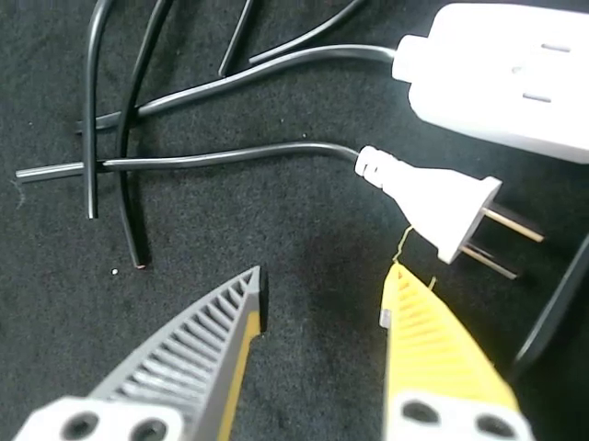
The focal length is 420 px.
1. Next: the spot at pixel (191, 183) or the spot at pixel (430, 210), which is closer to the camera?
The spot at pixel (430, 210).
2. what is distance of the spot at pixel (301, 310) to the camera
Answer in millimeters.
138 millimeters.
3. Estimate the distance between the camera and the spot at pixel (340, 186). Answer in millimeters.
135 millimeters.
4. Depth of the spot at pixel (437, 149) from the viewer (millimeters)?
125 millimeters.
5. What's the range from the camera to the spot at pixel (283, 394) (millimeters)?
139 millimeters.
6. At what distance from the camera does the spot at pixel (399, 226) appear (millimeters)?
128 millimeters.
